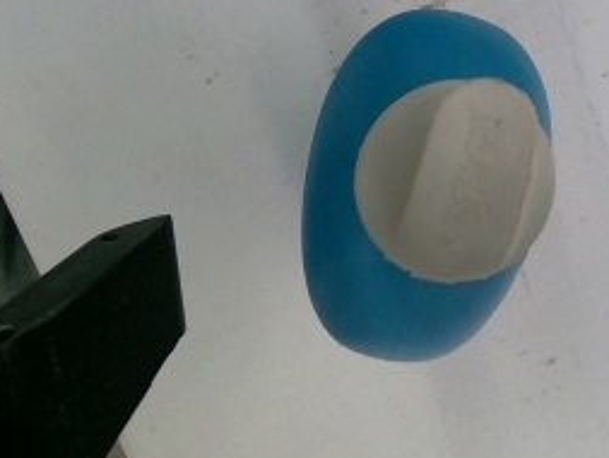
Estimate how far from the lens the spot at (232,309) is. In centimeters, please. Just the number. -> 29
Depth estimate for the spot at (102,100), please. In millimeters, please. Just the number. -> 276
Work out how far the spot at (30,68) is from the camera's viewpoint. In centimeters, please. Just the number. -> 28
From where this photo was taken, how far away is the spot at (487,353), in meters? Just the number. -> 0.28
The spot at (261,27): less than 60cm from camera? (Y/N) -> Y
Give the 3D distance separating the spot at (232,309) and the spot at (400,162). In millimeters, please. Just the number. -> 224
